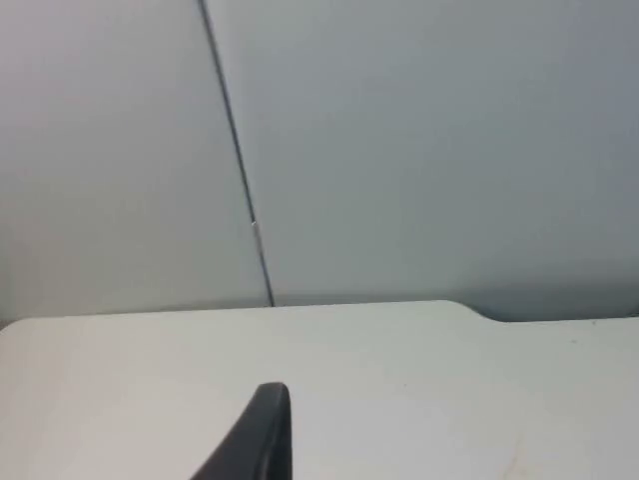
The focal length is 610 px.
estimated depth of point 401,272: 0.63 meters
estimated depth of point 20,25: 0.40 meters
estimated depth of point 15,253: 0.58 meters
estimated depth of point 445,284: 0.65 meters
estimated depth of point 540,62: 0.43 meters
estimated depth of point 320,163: 0.50 meters
